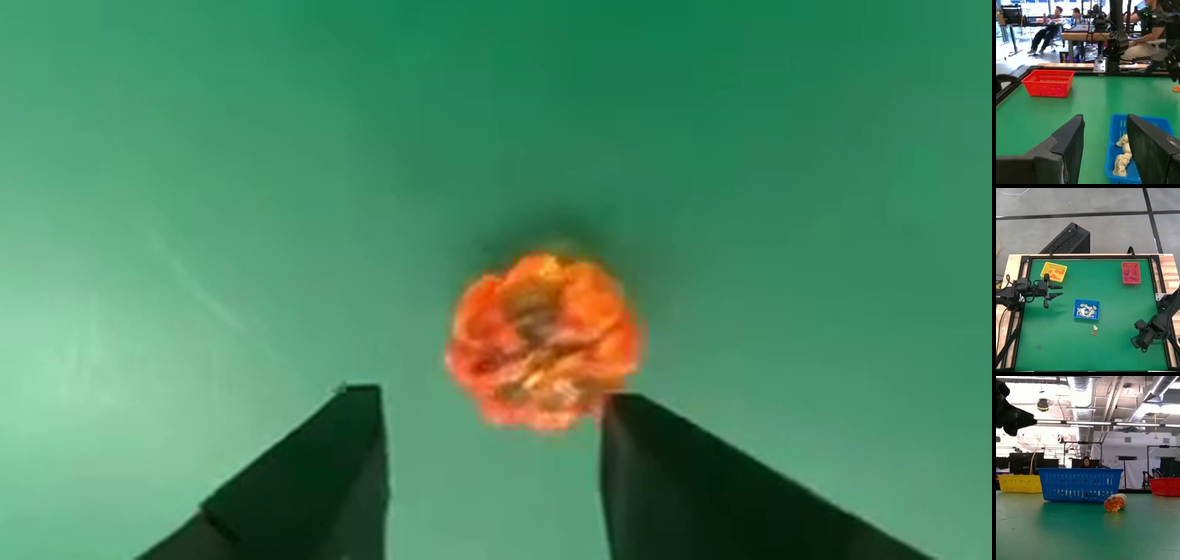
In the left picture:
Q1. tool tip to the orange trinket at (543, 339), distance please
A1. It's 1 centimetre.

